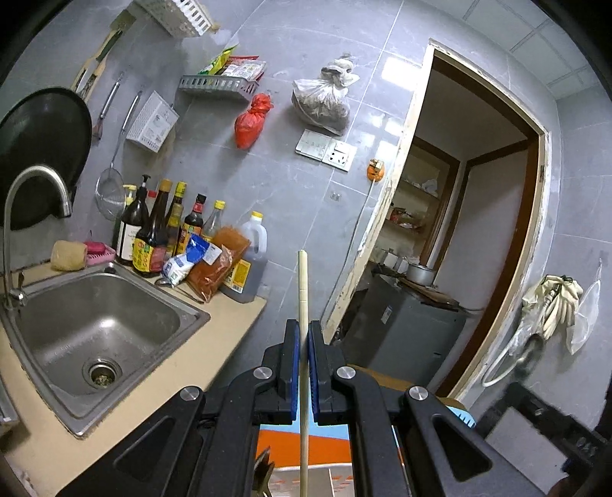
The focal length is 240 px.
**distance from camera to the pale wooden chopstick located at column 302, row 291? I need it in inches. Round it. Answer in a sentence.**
Seen from the camera, the pale wooden chopstick located at column 302, row 291 lies at a depth of 5 in.

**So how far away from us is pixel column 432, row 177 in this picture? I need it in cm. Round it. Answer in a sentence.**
From where the picture was taken, pixel column 432, row 177 is about 186 cm away.

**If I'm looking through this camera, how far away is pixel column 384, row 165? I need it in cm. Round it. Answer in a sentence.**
The range from the camera to pixel column 384, row 165 is 65 cm.

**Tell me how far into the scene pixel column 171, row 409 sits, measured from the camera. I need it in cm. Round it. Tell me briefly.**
The depth of pixel column 171, row 409 is 6 cm.

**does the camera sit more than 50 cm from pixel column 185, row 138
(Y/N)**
Y

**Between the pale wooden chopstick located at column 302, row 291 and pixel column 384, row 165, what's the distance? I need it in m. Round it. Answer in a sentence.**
The distance separating the pale wooden chopstick located at column 302, row 291 and pixel column 384, row 165 is roughly 0.67 m.

